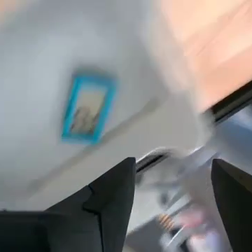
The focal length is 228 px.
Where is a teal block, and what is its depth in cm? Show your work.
Position in the image: (88, 106)
Edges: (67, 102), (109, 113)
Size in the image = √((109 - 67)² + (113 - 102)²) = 43 px
True size ≈ 3.9 cm
Distance from the camera = focal length × true size / size in the image = 228 × 3.9 / 43 = 20.7 cm
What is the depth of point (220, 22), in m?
0.207
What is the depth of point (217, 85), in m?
0.250
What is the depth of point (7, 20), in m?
0.150
